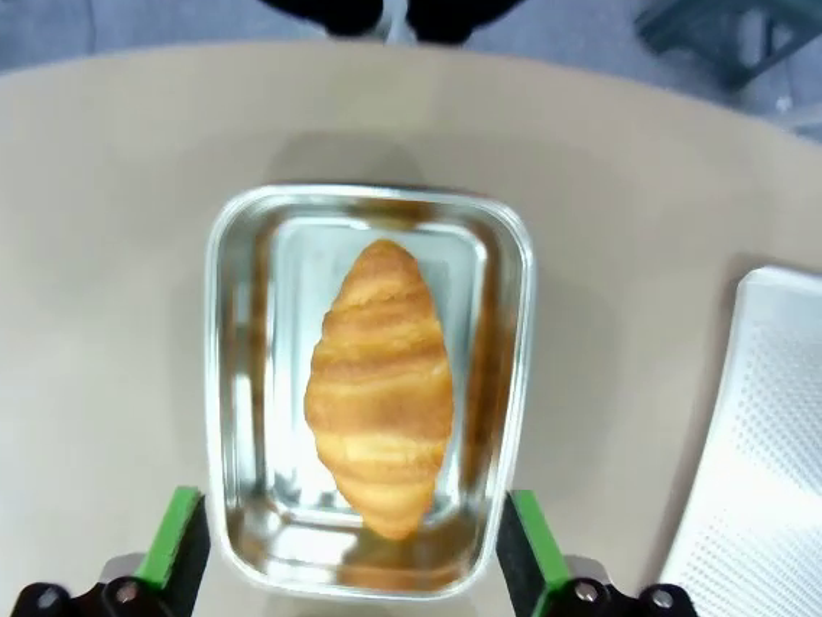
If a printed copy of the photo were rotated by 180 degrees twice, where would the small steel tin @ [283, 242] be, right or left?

Left

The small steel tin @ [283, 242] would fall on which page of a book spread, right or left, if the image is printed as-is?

Left

